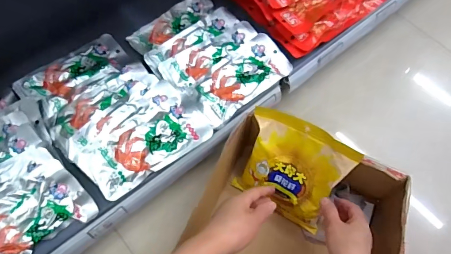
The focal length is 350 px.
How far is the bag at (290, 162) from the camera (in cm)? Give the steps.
Edge pixels: (255, 108), (353, 168)
Real span ~ 19.2 cm
Span in pixels = sqrt((353 - 255)**2 + (168 - 108)**2) = 115 px
Depth = focal length * real span / span in pixels = 350 * 19.2 / 115 = 58.4 cm
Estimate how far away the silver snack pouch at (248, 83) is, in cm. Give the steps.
Edge pixels: (203, 111), (281, 51)
Real span ~ 16.9 cm
Span in pixels = sqrt((281 - 203)**2 + (111 - 51)**2) = 98 px
Depth = focal length * real span / span in pixels = 350 * 16.9 / 98 = 60.4 cm
